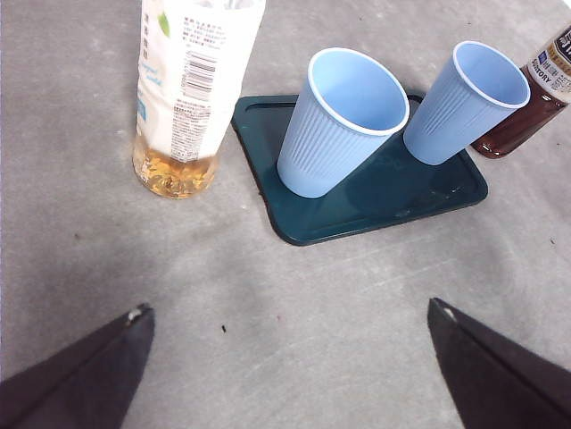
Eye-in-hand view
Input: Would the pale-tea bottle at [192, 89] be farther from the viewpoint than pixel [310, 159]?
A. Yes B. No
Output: B
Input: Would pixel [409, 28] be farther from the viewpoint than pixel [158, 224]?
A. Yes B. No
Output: A
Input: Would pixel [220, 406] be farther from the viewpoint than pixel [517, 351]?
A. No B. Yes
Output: B
